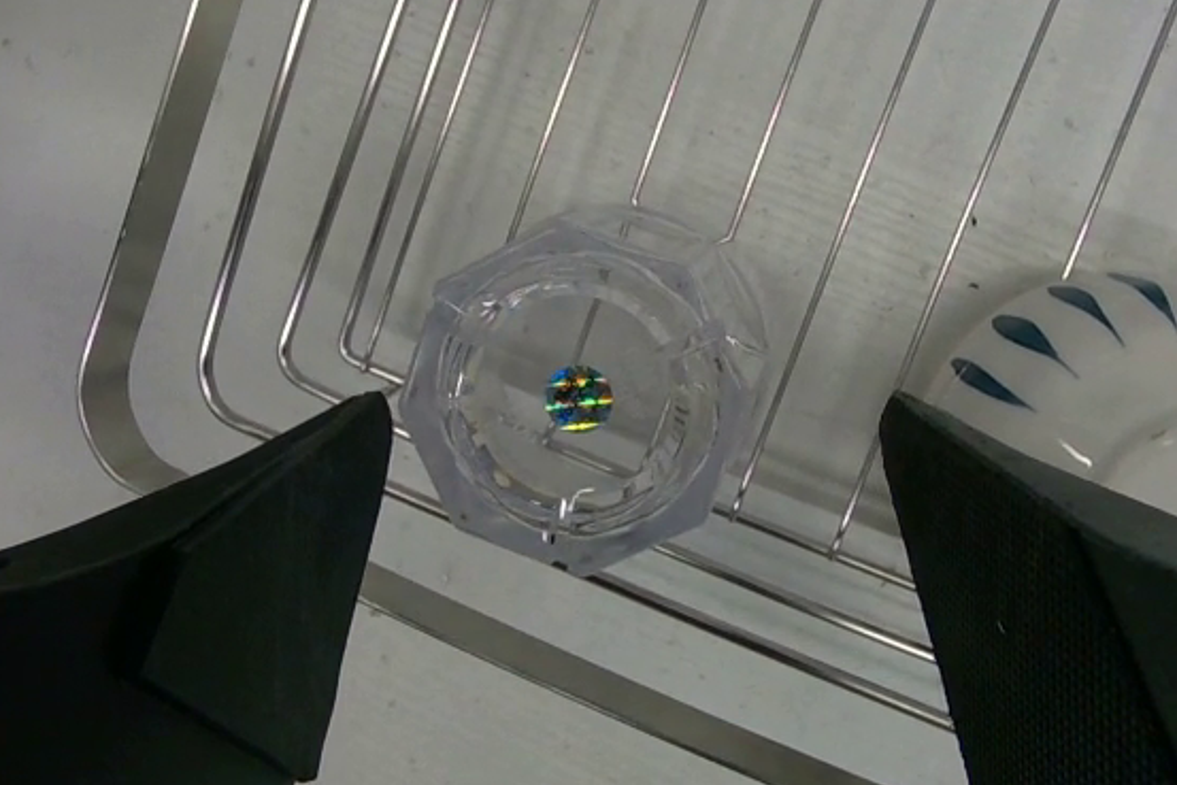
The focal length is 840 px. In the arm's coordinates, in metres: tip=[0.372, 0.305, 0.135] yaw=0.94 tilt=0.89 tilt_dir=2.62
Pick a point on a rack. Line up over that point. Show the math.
Rack: at (190, 88)
Where the gripper would land: (644, 378)
Gap right in the picture ≈ -0.092 m
Gap up in the picture ≈ 0.060 m
Picture right, in the arm's axes = (cos(yaw), sin(yaw)) = (cos(0.94), sin(0.94)) = (0.590, 0.808)
Picture up, in the arm's axes = (-sin(yaw), cos(yaw)) = (-0.808, 0.590)
Move = gap right * picture right + gap up * picture up = -0.092 * (0.590, 0.808) + 0.060 * (-0.808, 0.590) = (-0.103, -0.039) m
Goal = tip + move = (0.372, 0.305) + (-0.103, -0.039) = (0.269, 0.266) m
Length of the move = sqrt((-0.103)^2 + (-0.039)^2) = 0.110 m
Lined up before moving (within 0.02 m)? 0.110 >= 0.02, so no
